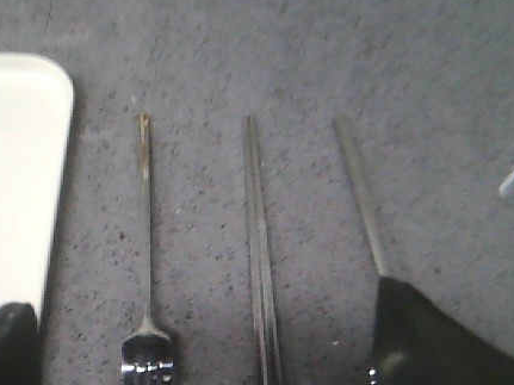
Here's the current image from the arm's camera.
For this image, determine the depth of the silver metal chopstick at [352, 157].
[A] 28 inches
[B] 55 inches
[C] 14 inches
[C]
